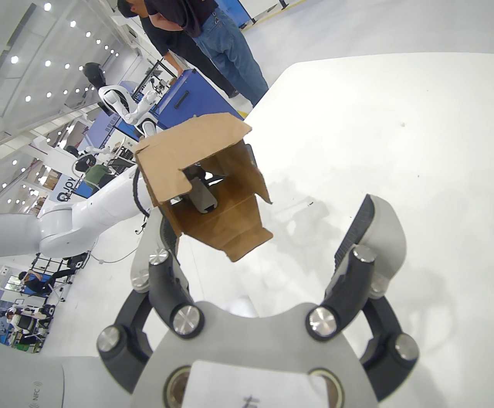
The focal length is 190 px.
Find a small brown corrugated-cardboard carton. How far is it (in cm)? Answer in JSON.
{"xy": [211, 140], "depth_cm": 13.5}
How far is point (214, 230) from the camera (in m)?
0.175
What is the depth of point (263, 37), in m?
3.468
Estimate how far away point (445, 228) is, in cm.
22.0
